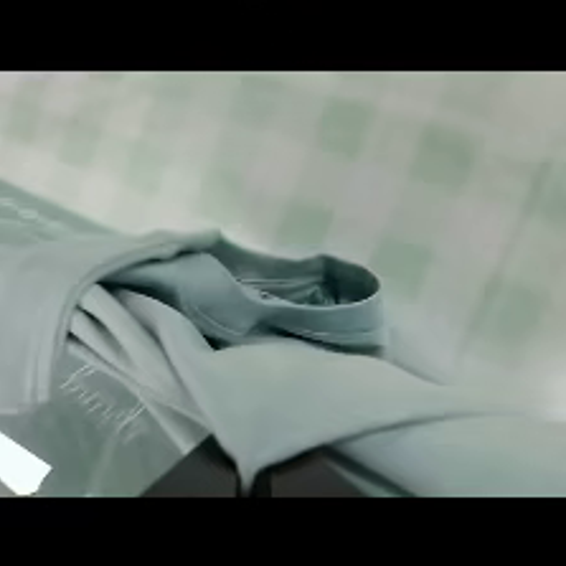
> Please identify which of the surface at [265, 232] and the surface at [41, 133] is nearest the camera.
the surface at [265, 232]
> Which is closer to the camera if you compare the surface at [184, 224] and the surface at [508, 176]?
the surface at [508, 176]
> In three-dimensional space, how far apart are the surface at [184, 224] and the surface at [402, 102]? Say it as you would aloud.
one hundred eighty-six millimetres
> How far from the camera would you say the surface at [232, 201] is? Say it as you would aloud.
four hundred fifty-seven millimetres
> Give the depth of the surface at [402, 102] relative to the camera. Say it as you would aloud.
four hundred twenty-four millimetres
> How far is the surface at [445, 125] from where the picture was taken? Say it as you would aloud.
four hundred eleven millimetres
